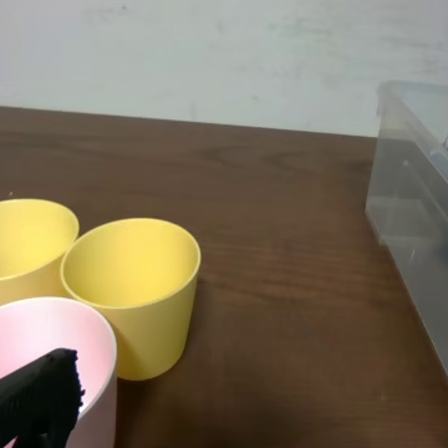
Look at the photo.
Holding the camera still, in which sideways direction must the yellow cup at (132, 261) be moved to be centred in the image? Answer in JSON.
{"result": "right"}
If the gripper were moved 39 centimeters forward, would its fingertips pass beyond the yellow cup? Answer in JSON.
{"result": true}
